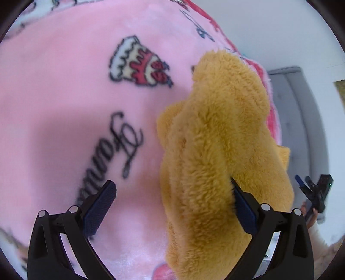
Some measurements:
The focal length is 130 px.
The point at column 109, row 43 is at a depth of 12.9 cm.
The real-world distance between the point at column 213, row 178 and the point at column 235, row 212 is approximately 3.6 cm.
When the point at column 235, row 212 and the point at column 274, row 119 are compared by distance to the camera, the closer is the point at column 235, row 212.
